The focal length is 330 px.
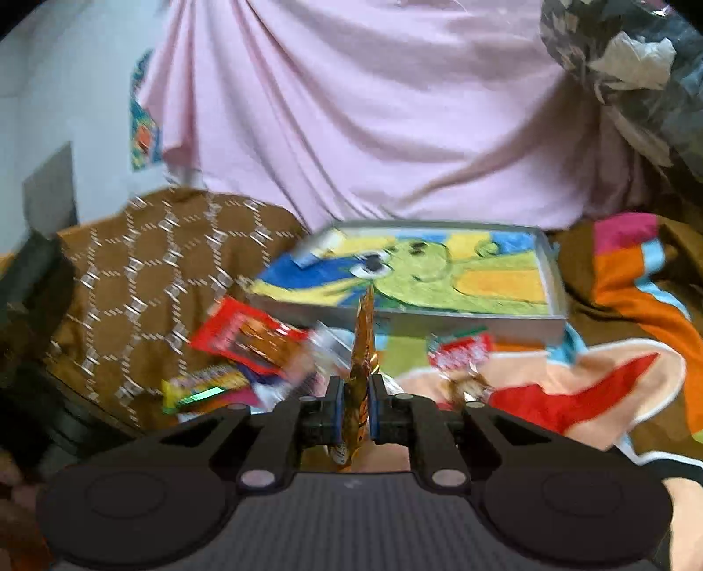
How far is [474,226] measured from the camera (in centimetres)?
48.0

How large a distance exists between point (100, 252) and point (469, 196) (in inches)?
23.73

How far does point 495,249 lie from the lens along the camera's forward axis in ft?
1.47

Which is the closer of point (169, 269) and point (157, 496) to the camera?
point (157, 496)

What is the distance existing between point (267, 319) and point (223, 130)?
43.8cm

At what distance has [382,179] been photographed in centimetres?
51.2

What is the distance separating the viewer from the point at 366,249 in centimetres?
52.3

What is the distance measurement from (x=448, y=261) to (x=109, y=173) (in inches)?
41.66

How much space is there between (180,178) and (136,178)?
0.24 m

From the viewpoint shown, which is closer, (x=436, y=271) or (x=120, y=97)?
(x=436, y=271)

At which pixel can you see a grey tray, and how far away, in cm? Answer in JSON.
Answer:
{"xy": [486, 321], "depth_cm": 27.3}

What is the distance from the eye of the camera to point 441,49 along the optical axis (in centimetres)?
41.0

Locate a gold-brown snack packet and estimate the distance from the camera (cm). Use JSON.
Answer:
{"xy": [363, 347], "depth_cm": 13.2}

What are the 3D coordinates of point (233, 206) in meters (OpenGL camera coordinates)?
(-0.197, 0.161, -0.487)

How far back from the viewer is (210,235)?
1.454ft

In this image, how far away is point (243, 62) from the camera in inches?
18.75

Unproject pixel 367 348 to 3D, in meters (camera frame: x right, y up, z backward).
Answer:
(0.005, -0.018, -0.132)

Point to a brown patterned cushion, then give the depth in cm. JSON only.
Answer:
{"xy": [154, 272], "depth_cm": 41.2}

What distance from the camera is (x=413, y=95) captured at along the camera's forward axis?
18.35 inches

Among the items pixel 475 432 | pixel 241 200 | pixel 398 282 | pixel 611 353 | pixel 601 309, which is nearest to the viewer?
pixel 475 432
